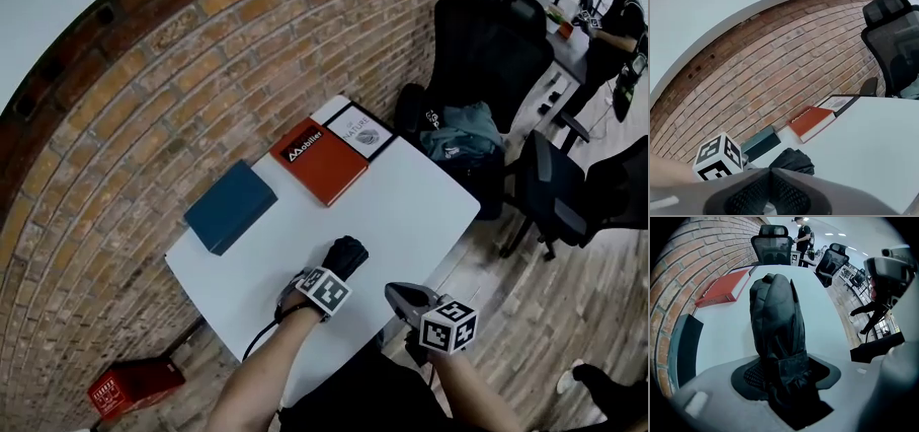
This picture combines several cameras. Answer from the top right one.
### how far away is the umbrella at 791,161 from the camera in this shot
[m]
It's about 0.233 metres away.

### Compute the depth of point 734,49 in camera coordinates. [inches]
It's roughly 21.8 inches from the lens.

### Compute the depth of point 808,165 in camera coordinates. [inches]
Its depth is about 8.7 inches.

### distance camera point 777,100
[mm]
It's roughly 631 millimetres from the lens.

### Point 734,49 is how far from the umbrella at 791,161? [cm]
Approximately 66.7 centimetres.

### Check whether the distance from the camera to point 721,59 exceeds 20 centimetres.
yes

